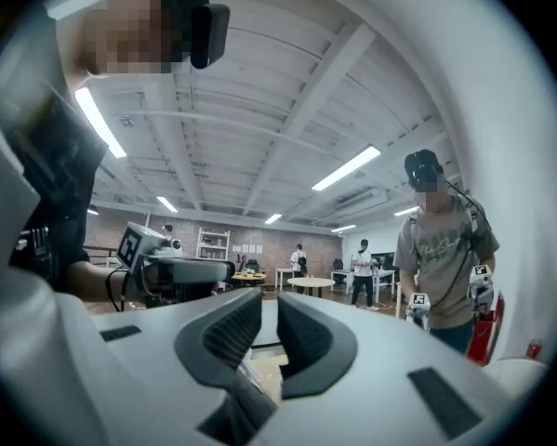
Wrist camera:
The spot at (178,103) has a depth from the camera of 1.201 metres.
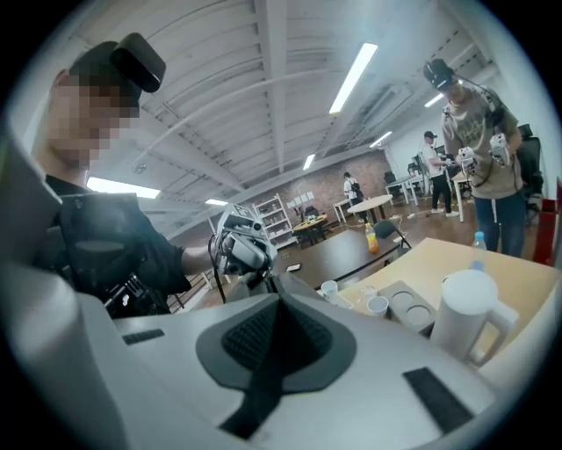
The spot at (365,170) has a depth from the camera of 4.586 metres.
